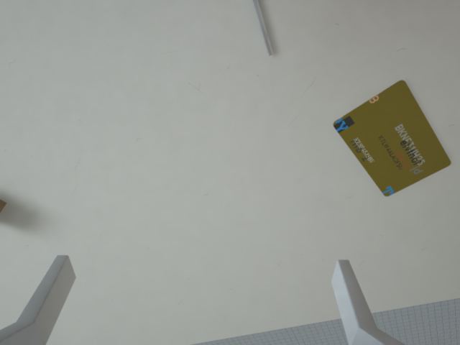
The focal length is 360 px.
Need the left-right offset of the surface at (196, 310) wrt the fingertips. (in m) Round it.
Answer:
0.03 m to the left.
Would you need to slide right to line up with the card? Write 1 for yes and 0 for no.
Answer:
1
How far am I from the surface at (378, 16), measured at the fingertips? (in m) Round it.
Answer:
Approximately 0.18 m.
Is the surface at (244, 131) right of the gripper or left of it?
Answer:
Right.
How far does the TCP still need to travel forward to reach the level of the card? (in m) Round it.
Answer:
Approximately 0.13 m.
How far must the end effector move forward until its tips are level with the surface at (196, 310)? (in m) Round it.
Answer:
Approximately 0.14 m.
